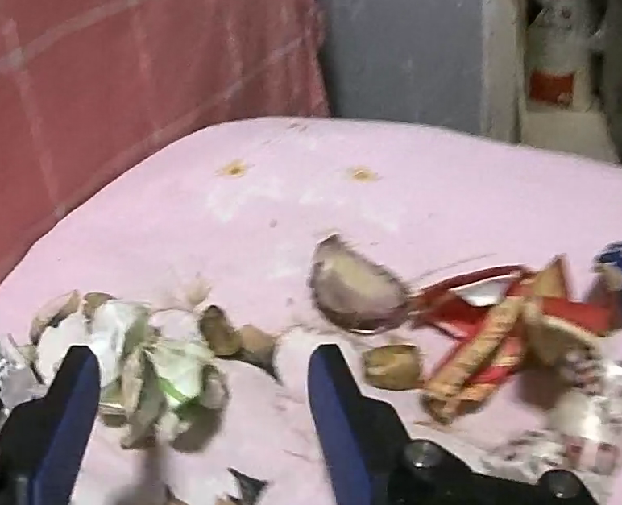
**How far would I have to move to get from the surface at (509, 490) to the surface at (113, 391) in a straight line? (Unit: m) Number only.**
0.118

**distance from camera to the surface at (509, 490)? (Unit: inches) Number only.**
2.9

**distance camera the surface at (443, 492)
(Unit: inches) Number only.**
2.9

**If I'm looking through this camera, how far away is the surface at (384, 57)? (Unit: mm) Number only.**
605

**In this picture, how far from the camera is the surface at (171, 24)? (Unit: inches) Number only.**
12.5

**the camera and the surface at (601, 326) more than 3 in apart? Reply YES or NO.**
YES

